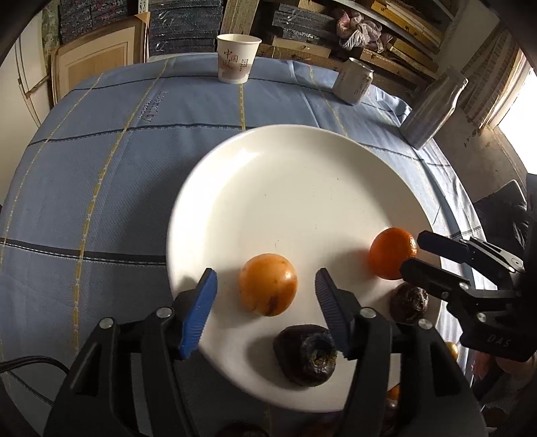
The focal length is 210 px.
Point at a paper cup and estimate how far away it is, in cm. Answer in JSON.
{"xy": [237, 58], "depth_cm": 24.7}
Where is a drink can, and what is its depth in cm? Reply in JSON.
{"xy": [353, 84], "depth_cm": 29.9}
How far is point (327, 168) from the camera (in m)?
0.214
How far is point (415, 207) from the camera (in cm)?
19.3
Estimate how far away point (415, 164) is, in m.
0.301
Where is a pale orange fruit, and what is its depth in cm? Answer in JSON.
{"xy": [267, 284], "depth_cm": 11.7}
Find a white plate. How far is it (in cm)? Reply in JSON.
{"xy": [285, 188], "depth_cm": 19.0}
